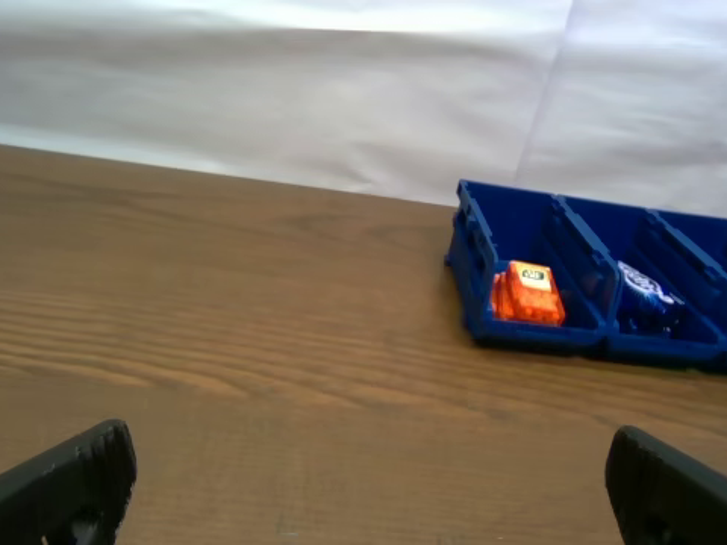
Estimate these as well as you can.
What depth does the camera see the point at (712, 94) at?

Around 54.7 cm.

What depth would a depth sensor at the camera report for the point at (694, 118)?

Approximately 56.1 cm.

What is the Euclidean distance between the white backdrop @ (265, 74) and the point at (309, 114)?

Roughly 6.3 cm.

